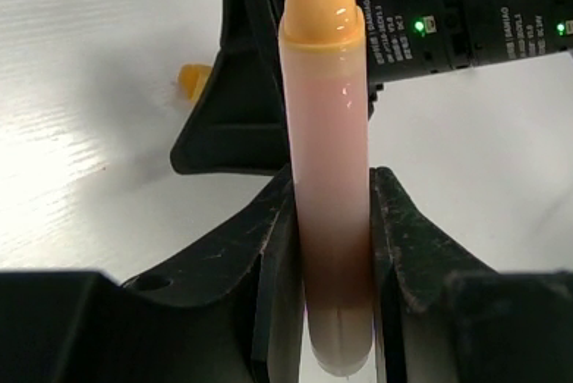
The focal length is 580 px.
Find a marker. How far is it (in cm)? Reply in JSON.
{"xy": [324, 122], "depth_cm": 9.6}
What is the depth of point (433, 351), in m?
0.032
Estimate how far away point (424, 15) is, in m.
0.248
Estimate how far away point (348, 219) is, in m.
0.105
